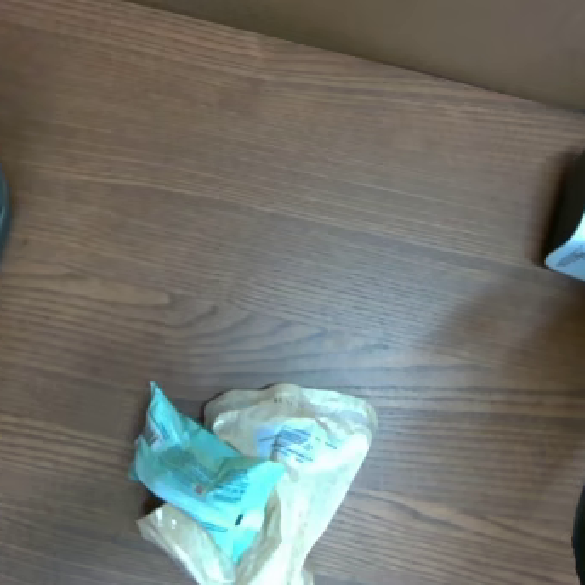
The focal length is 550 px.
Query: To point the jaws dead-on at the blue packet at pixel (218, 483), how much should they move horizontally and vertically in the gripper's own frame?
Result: The alignment correction needed for the blue packet at pixel (218, 483) in the tool frame is 3.9 cm to the left and 19.7 cm down.
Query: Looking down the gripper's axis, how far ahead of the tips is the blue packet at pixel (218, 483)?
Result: About 21.0 cm.
